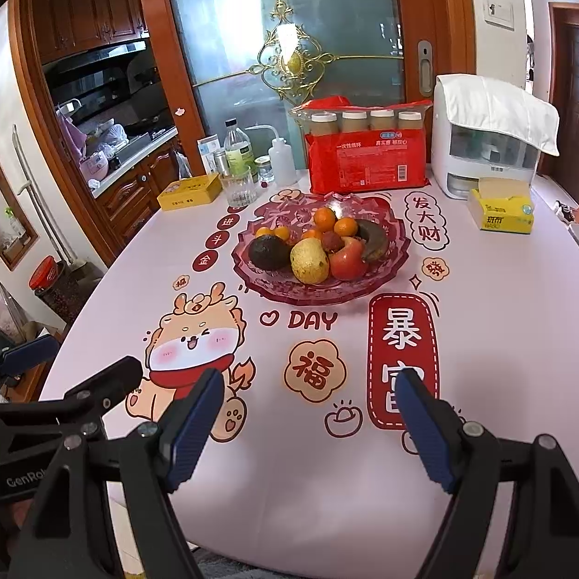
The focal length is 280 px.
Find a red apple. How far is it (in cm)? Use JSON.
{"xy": [348, 264], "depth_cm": 41.3}
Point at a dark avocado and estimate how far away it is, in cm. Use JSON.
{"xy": [268, 252], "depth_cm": 41.7}
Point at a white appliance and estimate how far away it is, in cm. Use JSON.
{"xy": [492, 130], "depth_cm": 40.3}
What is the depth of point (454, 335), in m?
0.362
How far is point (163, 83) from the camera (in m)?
0.583
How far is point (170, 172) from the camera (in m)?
1.708
